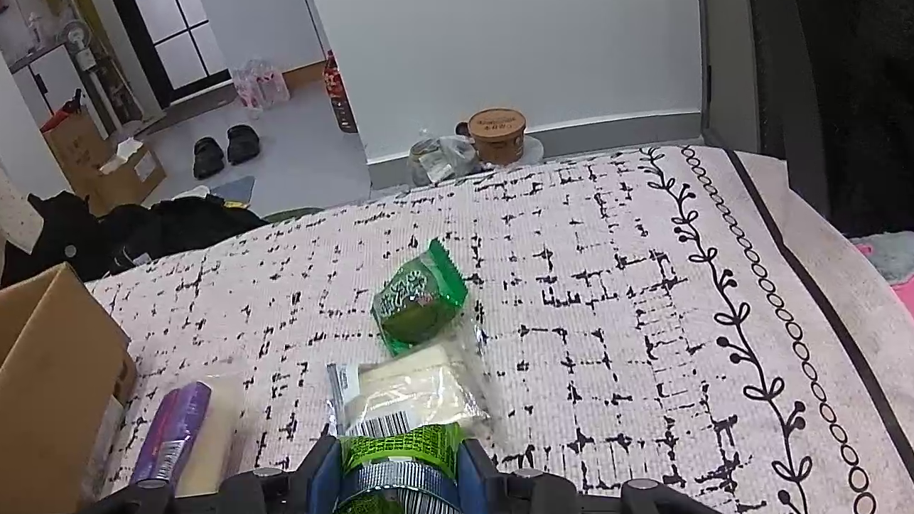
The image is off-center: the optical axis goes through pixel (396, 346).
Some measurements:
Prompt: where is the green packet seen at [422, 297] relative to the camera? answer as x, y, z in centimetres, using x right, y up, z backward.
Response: (1.1, 1.2, -25.7)

